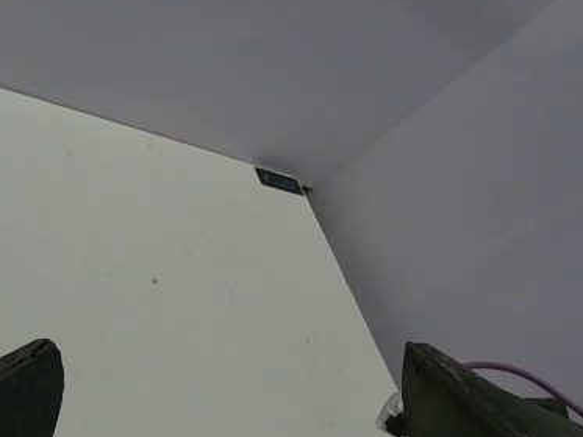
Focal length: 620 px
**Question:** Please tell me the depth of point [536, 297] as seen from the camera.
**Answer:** Along the camera's viewing axis, point [536, 297] is 83.7 cm out.

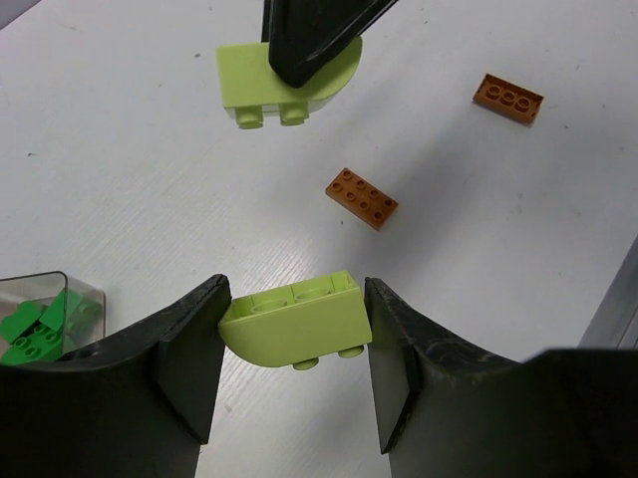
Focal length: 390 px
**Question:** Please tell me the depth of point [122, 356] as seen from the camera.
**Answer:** Along the camera's viewing axis, point [122, 356] is 7.4 cm out.

